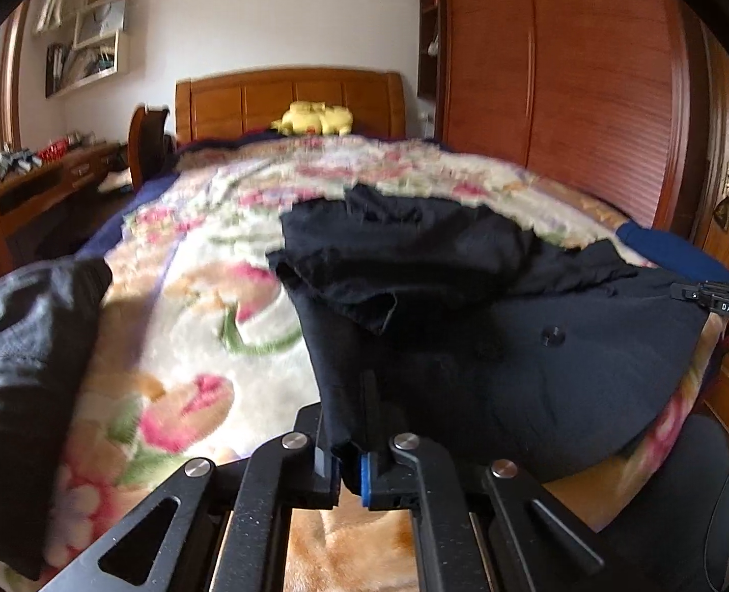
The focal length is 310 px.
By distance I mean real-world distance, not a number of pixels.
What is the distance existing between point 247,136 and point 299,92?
0.455 meters

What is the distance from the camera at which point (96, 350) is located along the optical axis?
0.832ft

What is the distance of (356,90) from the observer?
1.641m

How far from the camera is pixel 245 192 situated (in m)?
0.755

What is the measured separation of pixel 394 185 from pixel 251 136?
1014mm

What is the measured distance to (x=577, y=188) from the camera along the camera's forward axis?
920 millimetres

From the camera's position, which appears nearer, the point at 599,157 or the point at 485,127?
the point at 599,157

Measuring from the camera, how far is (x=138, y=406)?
0.203 meters

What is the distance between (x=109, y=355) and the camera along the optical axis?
0.250 meters

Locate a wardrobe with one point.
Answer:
(589, 89)

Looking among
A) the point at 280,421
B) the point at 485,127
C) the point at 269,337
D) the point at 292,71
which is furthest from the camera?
the point at 292,71

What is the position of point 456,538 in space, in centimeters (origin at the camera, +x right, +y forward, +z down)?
(1.8, 4.4, 4.5)

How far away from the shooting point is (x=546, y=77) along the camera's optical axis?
86.7 centimetres

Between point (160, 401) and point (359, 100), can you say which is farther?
point (359, 100)

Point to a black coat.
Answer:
(512, 359)

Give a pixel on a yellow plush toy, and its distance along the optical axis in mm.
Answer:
(314, 117), 1474 mm

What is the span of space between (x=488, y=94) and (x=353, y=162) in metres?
0.779

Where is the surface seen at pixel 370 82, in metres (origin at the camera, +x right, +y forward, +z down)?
(0.053, 1.648, -1.337)

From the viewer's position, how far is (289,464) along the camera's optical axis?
0.220 feet

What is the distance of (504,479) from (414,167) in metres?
1.142
